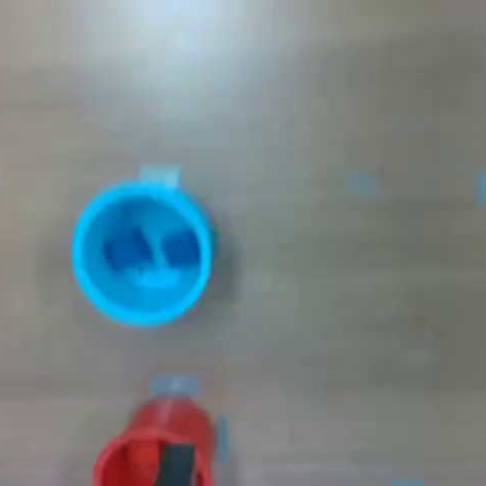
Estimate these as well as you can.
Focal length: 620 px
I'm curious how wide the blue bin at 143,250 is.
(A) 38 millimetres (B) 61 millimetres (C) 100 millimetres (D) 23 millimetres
C
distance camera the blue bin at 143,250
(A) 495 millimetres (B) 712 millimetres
A
